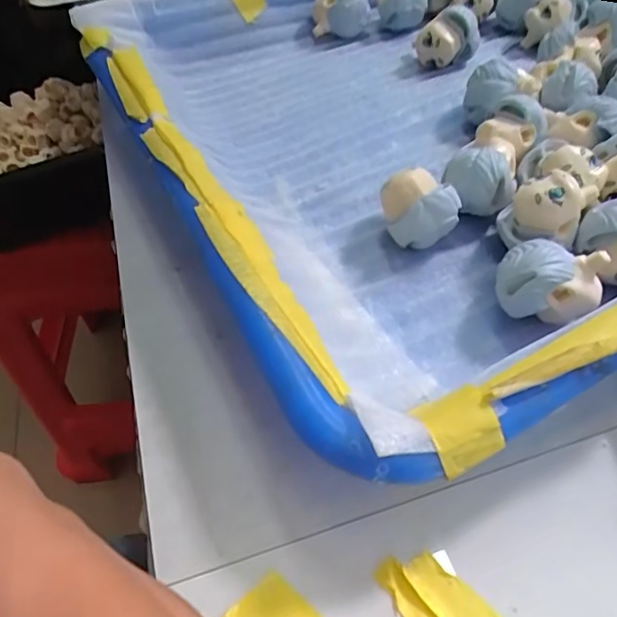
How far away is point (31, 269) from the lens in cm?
58.5

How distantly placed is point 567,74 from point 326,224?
11.1 cm

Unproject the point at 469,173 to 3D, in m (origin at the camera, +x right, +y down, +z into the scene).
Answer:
(0.053, -0.045, 0.172)

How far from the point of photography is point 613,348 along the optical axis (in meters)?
0.118

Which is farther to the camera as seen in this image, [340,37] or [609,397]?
[340,37]

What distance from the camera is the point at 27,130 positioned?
51.9 centimetres

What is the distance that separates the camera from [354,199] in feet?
0.635

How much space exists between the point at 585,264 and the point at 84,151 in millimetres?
486

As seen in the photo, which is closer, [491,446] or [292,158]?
[491,446]

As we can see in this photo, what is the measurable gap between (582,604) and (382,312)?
8.8cm

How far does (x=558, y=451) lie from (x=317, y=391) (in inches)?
2.70

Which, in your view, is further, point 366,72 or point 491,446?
point 366,72

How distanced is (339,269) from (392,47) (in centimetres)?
15.0

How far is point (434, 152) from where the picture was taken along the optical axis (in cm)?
20.8

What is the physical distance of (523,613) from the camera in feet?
0.382

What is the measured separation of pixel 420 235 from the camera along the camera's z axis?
165 millimetres

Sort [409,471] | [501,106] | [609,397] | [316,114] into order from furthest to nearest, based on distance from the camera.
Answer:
[316,114] > [501,106] > [609,397] > [409,471]

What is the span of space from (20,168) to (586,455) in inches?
20.91

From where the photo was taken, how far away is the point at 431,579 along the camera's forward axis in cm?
12.1

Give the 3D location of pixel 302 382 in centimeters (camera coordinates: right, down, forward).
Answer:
(-0.1, 1.7, 12.1)

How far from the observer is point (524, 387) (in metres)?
0.115

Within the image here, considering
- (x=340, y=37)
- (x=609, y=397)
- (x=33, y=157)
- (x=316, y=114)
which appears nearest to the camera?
(x=609, y=397)

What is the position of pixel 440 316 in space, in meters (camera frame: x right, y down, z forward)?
(0.041, 0.003, 0.163)
